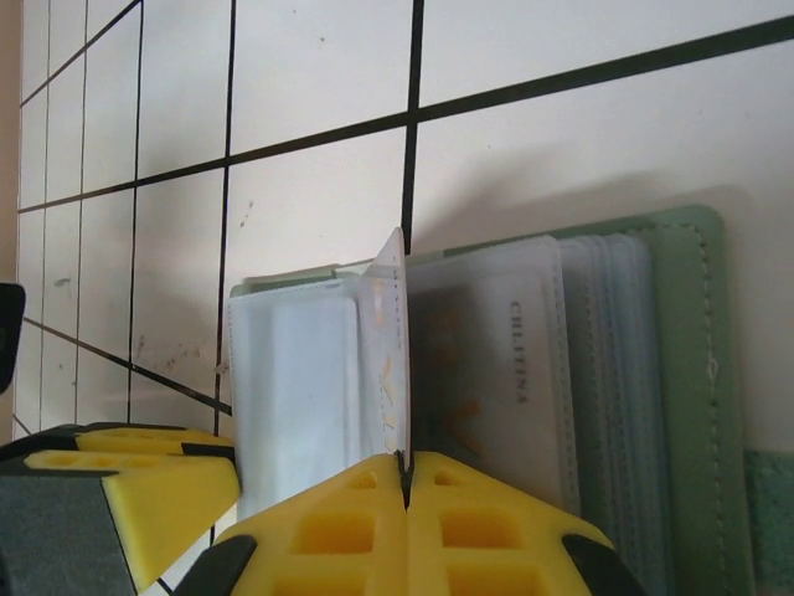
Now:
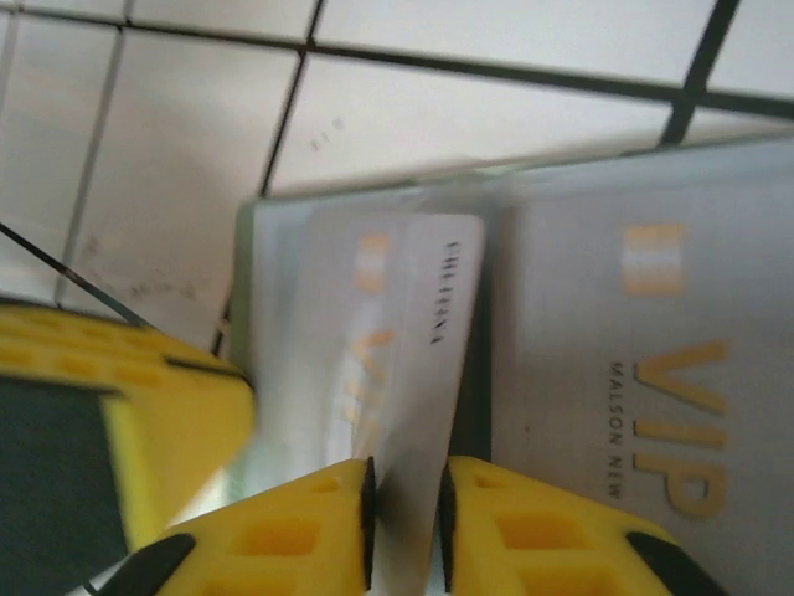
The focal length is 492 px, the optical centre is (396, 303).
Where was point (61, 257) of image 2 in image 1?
[127, 357]
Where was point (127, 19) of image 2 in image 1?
[136, 181]
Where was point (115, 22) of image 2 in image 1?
[132, 184]
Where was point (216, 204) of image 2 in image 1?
[200, 285]
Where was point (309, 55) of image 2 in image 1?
[229, 166]
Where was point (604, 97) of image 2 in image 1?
[375, 133]
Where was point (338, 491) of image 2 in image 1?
on the gripper
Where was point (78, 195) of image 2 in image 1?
[129, 309]
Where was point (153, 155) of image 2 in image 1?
[163, 265]
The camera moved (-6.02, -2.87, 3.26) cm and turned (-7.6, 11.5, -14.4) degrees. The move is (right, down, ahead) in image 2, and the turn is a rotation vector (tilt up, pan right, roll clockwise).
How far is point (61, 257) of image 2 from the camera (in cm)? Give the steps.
Same point in image 1: (127, 357)
Lens distortion: small
Corrected for the turn = (127, 357) rotated by (7.6, -11.5, 14.4) degrees = (-17, 202)
Parallax in x = -17 − 61 = -78 px
Pixels from centre = -17 − 396 = -413 px
Depth = (focal length × move right − pixels from centre × move ahead) ÷ parallax = (492 × (-6.02) − (-413) × 3.26) ÷ (-78) = (-2961.84 − (-1346.38)) ÷ (-78) = -1615.46 ÷ (-78) = 20.7 cm
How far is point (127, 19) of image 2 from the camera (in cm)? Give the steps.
Same point in image 1: (136, 181)
Lens distortion: small
Corrected for the turn = (136, 181) rotated by (7.6, -11.5, 14.4) degrees = (31, -2)
Parallax in x = 31 − 127 = -96 px
Pixels from centre = 31 − 396 = -365 px
Depth = (focal length × move right − pixels from centre × move ahead) ÷ parallax = (492 × (-6.02) − (-365) × 3.26) ÷ (-96) = (-2961.84 − (-1189.9)) ÷ (-96) = -1771.94 ÷ (-96) = 18.5 cm
